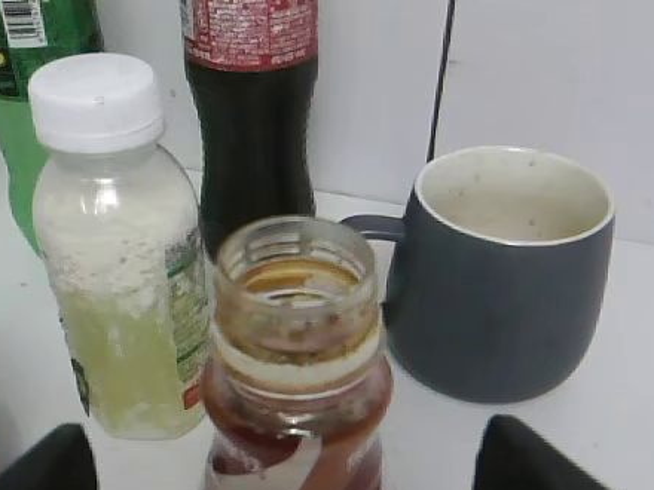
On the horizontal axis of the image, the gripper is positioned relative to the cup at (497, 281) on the left.
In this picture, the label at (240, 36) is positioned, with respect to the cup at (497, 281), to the left.
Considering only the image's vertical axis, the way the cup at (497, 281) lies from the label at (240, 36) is down.
